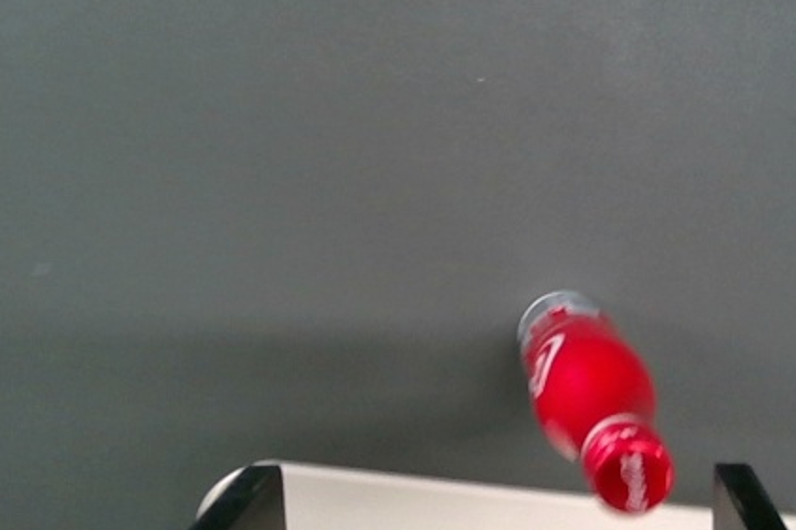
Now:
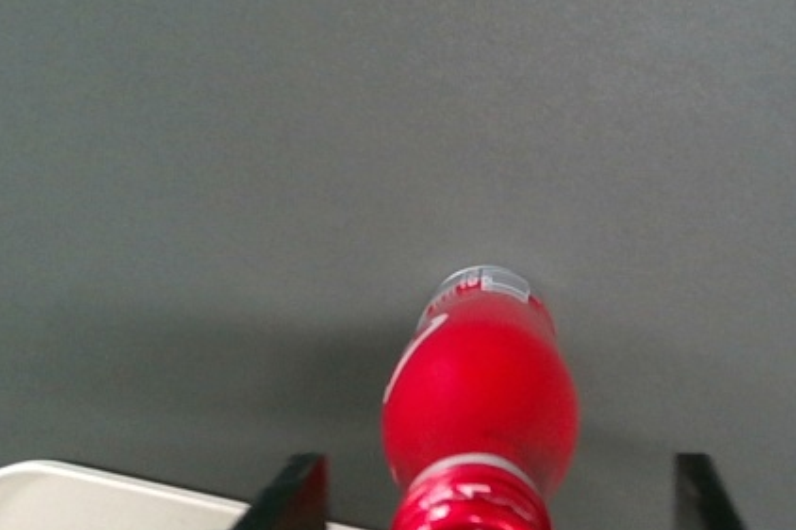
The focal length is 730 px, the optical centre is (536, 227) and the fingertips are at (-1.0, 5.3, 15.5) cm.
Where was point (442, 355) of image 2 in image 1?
[573, 363]
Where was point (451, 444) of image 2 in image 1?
[600, 413]
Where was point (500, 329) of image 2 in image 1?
[601, 342]
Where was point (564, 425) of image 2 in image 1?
[650, 395]
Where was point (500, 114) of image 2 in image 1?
[559, 183]
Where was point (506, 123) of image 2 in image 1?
[563, 189]
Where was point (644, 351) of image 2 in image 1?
[676, 338]
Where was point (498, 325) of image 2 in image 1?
[599, 339]
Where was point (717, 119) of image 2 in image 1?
[711, 171]
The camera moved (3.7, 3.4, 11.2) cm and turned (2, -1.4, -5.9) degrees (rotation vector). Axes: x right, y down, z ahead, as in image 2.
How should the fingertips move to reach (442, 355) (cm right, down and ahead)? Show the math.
Match in image 1: (573, 363)
Lens distortion: small
With the camera's turn undone = (573, 363) rotated by (-2, 1.4, 5.9) degrees = (576, 394)
Shift in x = 576 - 442 = 134 px
Pixels from centre = 576 - 536 = 40 px
Depth = (focal length * move right - pixels from centre * move ahead) / shift = (730 * 3.7 - 40 * 11.2) / 134 = (2701 - 448) / 134 = 2253 / 134 = 16.8 cm
Right of the camera = (x - centre x) * depth / focal length = (442 - 536) * 16.8 / 730 = -2.2 cm
Down from the camera = (y - centre y) * depth / focal length = (355 - 227) * 16.8 / 730 = 2.9 cm
From the fingertips = (right, down, depth) - fingertips = (-2.2, 2.9, 16.8) - (-1.0, 5.3, 15.5) = (-1.2, -2.4, 1.3) cm
Between the fingers? no
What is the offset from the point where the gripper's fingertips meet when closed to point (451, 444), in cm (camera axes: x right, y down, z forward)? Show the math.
Match in image 1: (600, 413)
Lens distortion: small
With the camera's turn undone = (600, 413) rotated by (-2, 1.4, 5.9) degrees = (598, 447)
Shift in x = 598 - 451 = 147 px
Pixels from centre = 598 - 536 = 62 px
Depth = (focal length * move right - pixels from centre * move ahead) / shift = (730 * 3.7 - 62 * 11.2) / 147 = (2701 - 694.4) / 147 = 2006.6 / 147 = 13.7 cm
Right of the camera = (x - centre x) * depth / focal length = (451 - 536) * 13.7 / 730 = -1.6 cm
Down from the camera = (y - centre y) * depth / focal length = (444 - 227) * 13.7 / 730 = 4.1 cm
From the fingertips = (right, down, depth) - fingertips = (-1.6, 4.1, 13.7) - (-1.0, 5.3, 15.5) = (-0.6, -1.2, -1.8) cm
Between the fingers? maybe
